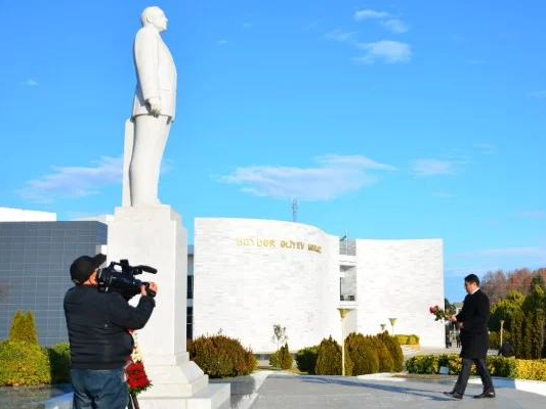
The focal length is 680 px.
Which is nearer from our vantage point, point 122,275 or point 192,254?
point 122,275

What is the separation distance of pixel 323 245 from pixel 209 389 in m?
37.6

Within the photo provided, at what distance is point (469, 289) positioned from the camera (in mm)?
9010

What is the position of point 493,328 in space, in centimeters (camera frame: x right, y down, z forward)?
(1858, 1050, 5764)

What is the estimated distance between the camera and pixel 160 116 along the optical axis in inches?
349

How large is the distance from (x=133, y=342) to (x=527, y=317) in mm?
18906

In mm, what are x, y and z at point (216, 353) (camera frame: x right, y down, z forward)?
(-1097, 2902, 13296)

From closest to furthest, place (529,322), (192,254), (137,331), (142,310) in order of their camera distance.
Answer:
(142,310) → (137,331) → (529,322) → (192,254)

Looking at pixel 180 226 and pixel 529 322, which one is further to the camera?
pixel 529 322

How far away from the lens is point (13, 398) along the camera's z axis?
900cm

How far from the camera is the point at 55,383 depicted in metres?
11.1

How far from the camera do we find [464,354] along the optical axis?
878 centimetres

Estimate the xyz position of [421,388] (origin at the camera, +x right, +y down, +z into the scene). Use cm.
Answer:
(242, 299, 1111)

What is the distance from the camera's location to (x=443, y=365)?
54.6 ft

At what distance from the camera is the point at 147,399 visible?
7550mm

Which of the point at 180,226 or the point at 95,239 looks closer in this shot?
the point at 180,226

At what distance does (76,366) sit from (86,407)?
0.31 m

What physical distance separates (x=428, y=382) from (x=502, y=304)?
162ft

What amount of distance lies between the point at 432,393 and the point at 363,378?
4.09 meters

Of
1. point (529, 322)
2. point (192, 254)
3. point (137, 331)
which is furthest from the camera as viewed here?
point (192, 254)

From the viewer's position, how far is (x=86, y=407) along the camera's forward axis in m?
4.67

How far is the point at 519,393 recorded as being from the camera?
10018 mm

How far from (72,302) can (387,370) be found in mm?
18777
